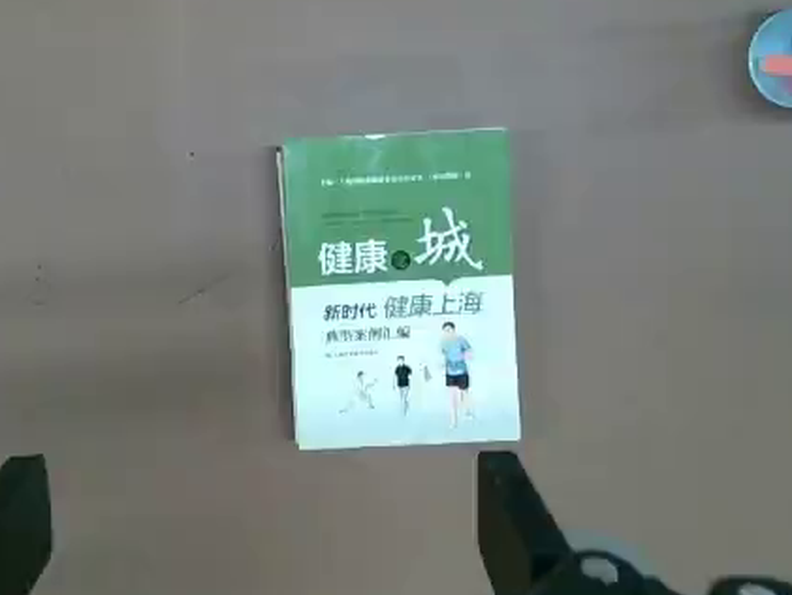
Compute the distance between the fingertips and the book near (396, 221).
Distance is 16.2 inches.
